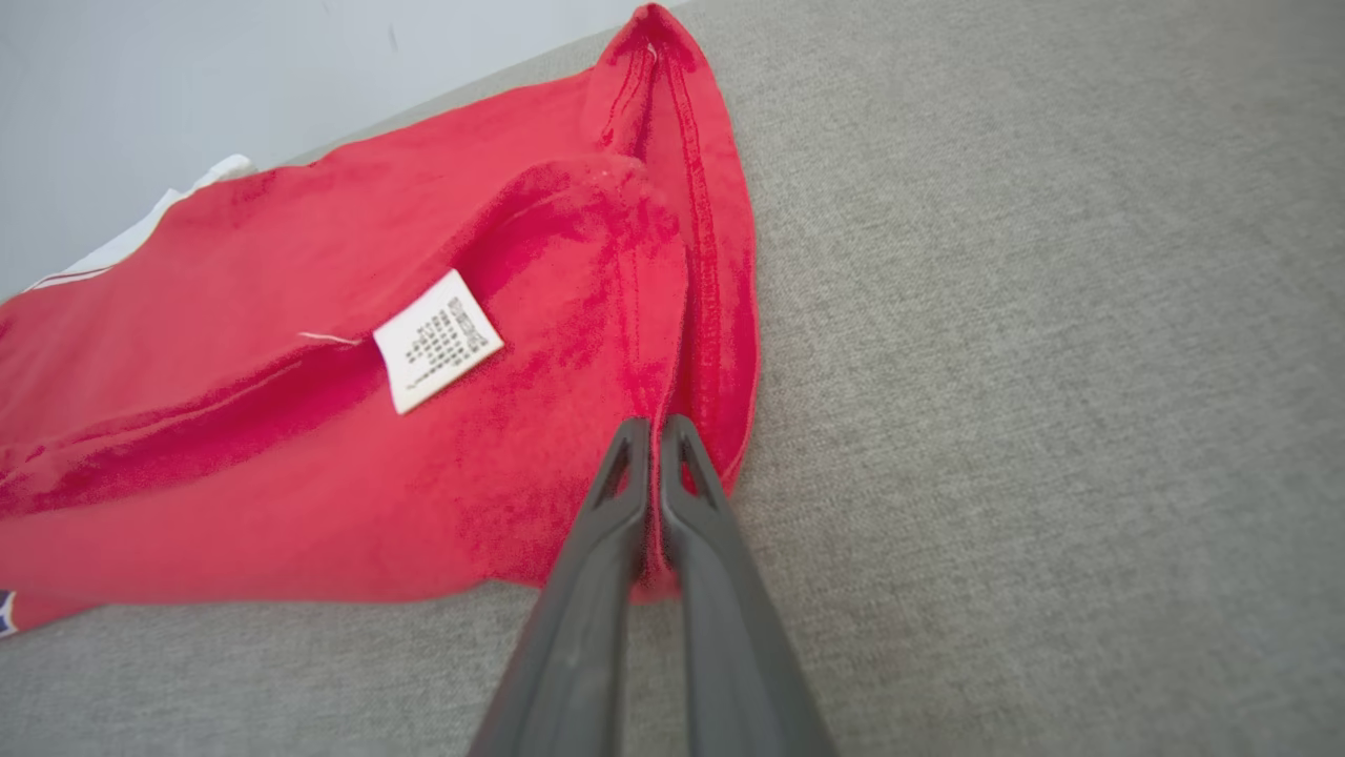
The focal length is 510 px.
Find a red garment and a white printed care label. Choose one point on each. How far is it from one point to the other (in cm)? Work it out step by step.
Red garment: pixel (222, 476), depth ≈ 14.5 cm
White printed care label: pixel (436, 338), depth ≈ 14.3 cm
Difference across the image ≈ 7.6 cm
Depth difference = 14.5 - 14.3 = 0.2 cm
Straight-line distance = √(difference across the image² + depth difference²) = √(7.6² + 0.2²) = 7.6 cm
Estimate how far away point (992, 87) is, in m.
0.156
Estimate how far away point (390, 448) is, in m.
0.131
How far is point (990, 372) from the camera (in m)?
0.110
